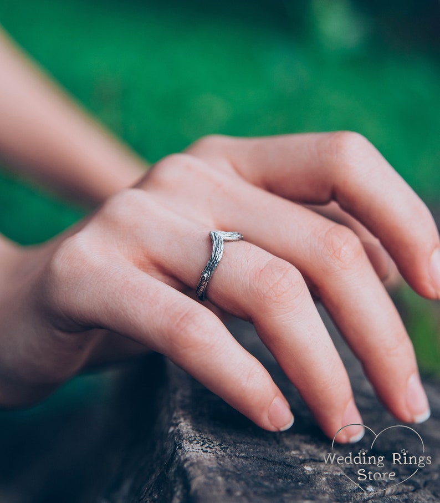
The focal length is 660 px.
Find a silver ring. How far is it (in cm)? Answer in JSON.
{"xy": [214, 258], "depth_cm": 15.9}
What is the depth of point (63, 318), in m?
0.157
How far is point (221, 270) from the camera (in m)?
0.160
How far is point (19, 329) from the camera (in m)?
0.167
